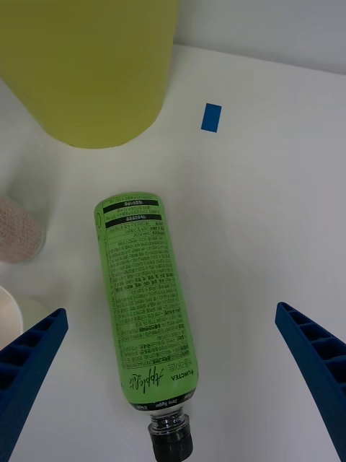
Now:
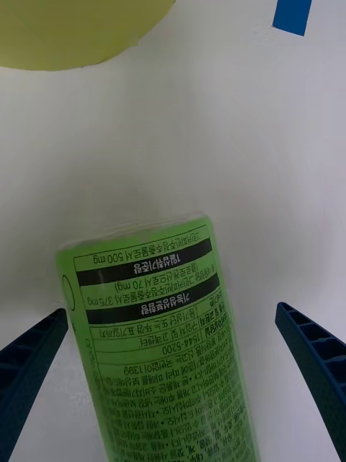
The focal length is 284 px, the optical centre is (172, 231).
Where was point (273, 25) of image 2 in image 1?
[201, 128]
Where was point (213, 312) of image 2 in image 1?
[156, 227]
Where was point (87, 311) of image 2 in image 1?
[105, 223]
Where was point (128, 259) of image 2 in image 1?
[122, 200]
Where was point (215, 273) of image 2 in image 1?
[159, 215]
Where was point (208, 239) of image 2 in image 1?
[156, 201]
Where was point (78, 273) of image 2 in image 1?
[103, 208]
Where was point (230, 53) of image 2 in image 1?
[180, 139]
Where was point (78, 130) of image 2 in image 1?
[107, 172]
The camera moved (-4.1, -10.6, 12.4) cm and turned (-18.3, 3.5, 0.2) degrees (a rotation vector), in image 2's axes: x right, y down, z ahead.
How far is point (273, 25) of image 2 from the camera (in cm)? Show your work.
Match in image 1: (201, 128)
Lens distortion: small
With the camera's turn undone = (201, 128) rotated by (18.3, -3.5, -0.2) degrees = (187, 8)
Disparity in x = 187 - 273 = -86 px
Pixels from centre = 187 - 172 = 15 px
Depth = (focal length × move right - pixels from centre × move ahead) / disparity = (284 × (-4.1) - 15 × 12.4) / (-86) = (-1164.4 - 186) / (-86) = -1350.4 / (-86) = 15.7 cm
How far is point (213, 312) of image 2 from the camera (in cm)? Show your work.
Match in image 1: (156, 227)
Lens distortion: small
With the camera's turn undone = (156, 227) rotated by (18.3, -3.5, -0.2) degrees = (137, 132)
Disparity in y = 132 - 312 = -180 px
Pixels from centre = 132 - 231 = -99 px
Depth = (focal length × move down - pixels from centre × move ahead) / disparity = (284 × (-10.6) - (-99) × 12.4) / (-180) = (-3010.4 - (-1227.6)) / (-180) = -1782.8 / (-180) = 9.9 cm
